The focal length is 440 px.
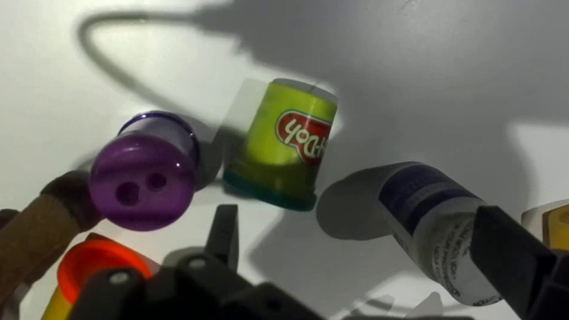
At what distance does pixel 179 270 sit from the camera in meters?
0.112

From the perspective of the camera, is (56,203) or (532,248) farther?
(56,203)

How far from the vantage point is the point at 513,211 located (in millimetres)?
296

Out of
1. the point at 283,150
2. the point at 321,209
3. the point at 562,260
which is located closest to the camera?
the point at 562,260

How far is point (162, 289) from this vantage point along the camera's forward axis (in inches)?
4.38

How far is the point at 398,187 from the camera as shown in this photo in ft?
0.834

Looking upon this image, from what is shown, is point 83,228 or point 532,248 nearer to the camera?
point 532,248

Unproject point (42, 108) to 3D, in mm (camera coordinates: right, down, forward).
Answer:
(-131, -28, 233)

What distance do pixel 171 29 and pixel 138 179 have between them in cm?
8.6

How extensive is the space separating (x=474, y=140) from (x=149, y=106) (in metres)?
0.196

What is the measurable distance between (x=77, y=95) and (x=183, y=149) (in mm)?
75

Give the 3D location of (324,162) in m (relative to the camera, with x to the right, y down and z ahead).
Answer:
(0.024, 0.001, 0.266)

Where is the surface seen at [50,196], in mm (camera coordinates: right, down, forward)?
(-123, 19, 228)

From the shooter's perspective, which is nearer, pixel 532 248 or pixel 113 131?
pixel 532 248

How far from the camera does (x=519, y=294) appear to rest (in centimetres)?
13.3

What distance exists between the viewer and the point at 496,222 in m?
0.145

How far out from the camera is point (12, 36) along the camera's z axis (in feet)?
0.721

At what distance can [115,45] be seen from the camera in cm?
22.8

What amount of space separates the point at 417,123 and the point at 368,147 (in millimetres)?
33

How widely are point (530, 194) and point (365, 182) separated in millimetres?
114

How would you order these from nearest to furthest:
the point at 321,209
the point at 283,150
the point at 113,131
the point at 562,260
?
the point at 562,260, the point at 283,150, the point at 113,131, the point at 321,209

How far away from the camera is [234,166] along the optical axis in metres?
0.226

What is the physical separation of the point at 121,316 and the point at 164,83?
0.166m
